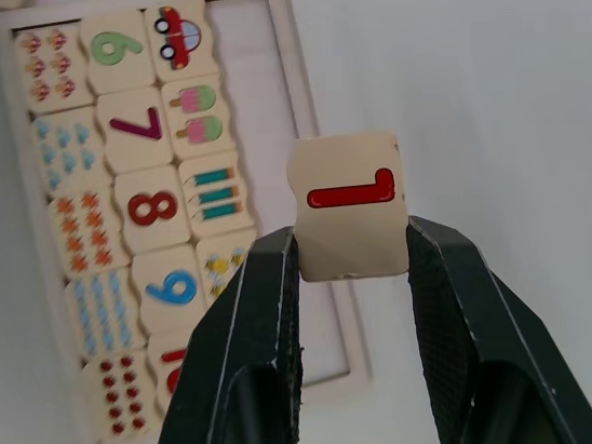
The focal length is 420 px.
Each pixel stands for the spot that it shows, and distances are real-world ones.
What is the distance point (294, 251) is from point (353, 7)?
0.153 metres

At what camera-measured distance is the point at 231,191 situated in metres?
0.190

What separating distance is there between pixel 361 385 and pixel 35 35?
212 mm

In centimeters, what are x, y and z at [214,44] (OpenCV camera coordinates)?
(-3.7, -7.9, 18.8)

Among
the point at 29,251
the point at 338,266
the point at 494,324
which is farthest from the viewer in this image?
the point at 29,251

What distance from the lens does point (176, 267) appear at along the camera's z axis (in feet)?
0.613

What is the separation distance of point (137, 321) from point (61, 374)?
0.040 metres

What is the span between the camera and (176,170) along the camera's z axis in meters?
0.187

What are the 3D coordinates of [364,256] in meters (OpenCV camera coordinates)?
(0.016, 0.008, 0.097)

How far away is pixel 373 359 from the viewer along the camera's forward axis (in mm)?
199

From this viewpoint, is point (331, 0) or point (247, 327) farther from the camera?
point (331, 0)

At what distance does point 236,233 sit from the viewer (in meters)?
0.190

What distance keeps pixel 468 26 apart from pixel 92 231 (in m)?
0.200

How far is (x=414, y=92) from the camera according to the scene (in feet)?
0.654

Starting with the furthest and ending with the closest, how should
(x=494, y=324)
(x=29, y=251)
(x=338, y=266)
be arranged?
(x=29, y=251) → (x=338, y=266) → (x=494, y=324)

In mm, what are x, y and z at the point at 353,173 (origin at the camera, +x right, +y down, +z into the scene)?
(13, -11, 97)

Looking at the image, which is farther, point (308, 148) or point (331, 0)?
point (331, 0)

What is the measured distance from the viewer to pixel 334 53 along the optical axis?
19.6 cm

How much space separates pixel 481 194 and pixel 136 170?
16.0 centimetres

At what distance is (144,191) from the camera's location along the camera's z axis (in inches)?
7.30

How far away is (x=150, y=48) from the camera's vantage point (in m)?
0.186

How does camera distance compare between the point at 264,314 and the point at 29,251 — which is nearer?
the point at 264,314
